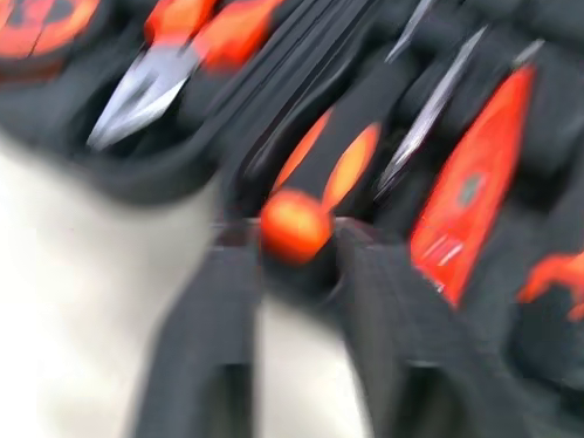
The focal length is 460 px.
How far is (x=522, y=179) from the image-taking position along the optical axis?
6.06 inches

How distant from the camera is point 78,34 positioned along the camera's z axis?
16.0 cm

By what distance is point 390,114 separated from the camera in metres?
0.159

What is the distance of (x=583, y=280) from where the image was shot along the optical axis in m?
0.131

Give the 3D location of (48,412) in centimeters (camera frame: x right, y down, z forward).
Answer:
(-6.7, 5.4, 12.3)

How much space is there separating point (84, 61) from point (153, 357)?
13.2 centimetres

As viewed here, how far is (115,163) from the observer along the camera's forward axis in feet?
0.460

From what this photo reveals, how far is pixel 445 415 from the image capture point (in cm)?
6.4

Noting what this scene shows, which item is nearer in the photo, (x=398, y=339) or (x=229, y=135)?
(x=398, y=339)

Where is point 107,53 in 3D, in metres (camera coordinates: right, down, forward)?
(-0.066, -0.060, 0.160)

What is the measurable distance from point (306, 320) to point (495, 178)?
72mm

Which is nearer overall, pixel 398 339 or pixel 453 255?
pixel 398 339

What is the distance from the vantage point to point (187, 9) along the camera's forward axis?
167 mm

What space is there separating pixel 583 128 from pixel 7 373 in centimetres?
19.5

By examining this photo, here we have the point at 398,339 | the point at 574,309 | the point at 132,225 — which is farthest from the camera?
the point at 132,225

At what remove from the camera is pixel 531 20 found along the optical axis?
0.630 ft

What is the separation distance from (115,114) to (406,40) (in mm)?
111

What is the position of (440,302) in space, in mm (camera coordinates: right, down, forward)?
(22, 12, 71)

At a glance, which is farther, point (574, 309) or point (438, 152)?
point (438, 152)

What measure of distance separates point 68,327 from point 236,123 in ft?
0.263

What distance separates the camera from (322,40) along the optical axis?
0.164 metres

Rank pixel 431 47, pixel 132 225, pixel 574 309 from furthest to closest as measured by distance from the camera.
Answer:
pixel 431 47 → pixel 132 225 → pixel 574 309

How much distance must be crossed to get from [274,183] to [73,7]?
10.4cm
